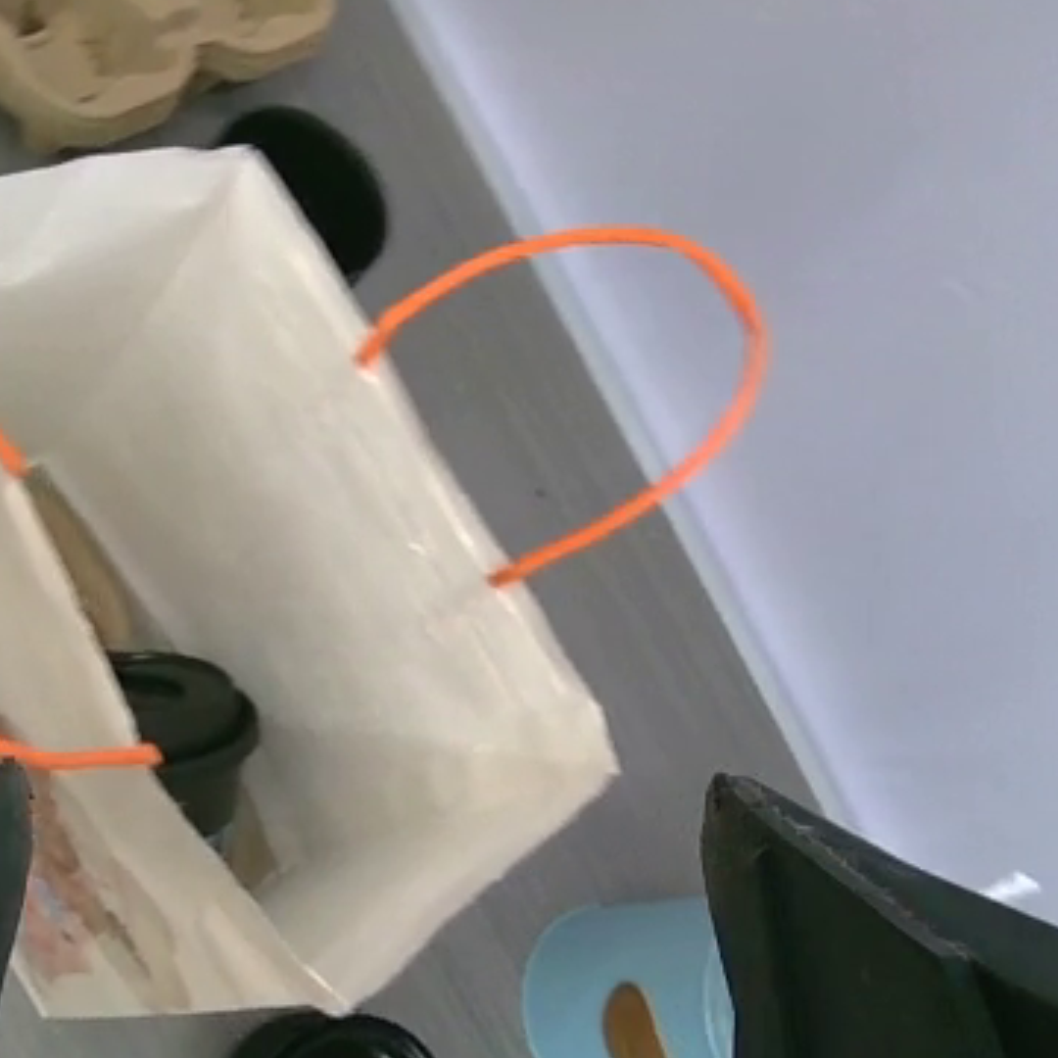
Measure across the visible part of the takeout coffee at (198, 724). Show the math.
Actual size ≈ 6.5 cm
Edges: (168, 653), (235, 807)
Size in the image = √((235 - 168)² + (807 - 653)²) = 168 px
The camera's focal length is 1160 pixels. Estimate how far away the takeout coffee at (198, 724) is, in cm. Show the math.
Depth = focal length × actual size / size in the image = 1160 × 6.5 / 168 = 44.9 cm
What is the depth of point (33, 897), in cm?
41.4
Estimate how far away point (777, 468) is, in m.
0.727
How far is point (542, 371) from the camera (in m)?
0.731
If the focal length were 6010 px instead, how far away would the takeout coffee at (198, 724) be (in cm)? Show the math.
Depth = focal length × actual size / size in the image = 6010 × 6.5 / 168 = 232.5 cm
